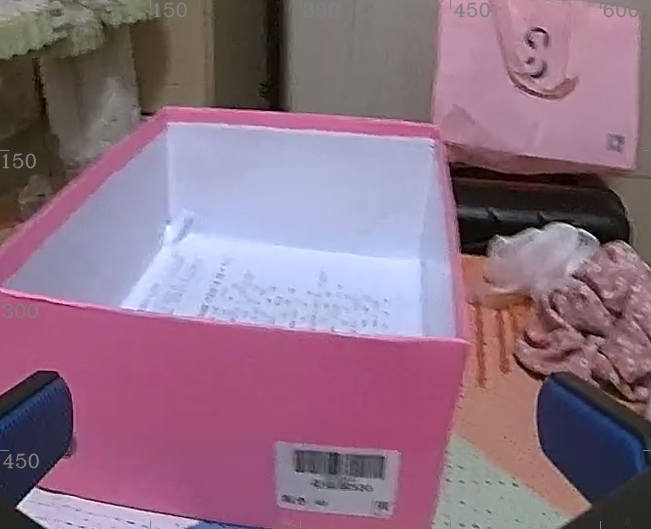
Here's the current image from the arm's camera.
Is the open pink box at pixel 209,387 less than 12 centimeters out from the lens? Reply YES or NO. NO
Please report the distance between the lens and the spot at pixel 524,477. 34.9 centimeters
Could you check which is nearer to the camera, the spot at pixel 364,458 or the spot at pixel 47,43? The spot at pixel 364,458
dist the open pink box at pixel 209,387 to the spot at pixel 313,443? 4.7 centimeters
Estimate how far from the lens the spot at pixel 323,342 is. 26.3 centimeters
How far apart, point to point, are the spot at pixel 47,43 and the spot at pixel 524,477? 90.0 centimeters
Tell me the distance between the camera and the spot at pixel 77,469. 31.2 centimeters
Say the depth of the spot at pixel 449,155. 108.6 centimeters
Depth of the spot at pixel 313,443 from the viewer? 28.6 centimeters
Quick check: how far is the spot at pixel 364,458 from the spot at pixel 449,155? 85.4 centimeters
